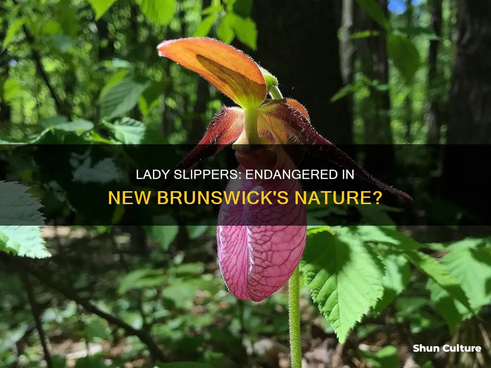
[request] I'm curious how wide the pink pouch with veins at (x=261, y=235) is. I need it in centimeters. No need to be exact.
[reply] 3
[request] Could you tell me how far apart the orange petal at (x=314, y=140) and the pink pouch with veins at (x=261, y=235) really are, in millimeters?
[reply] 38
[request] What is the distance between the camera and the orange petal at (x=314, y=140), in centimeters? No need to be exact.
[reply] 15
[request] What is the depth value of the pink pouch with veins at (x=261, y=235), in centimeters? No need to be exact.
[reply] 15
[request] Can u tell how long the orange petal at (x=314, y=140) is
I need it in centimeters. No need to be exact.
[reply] 6
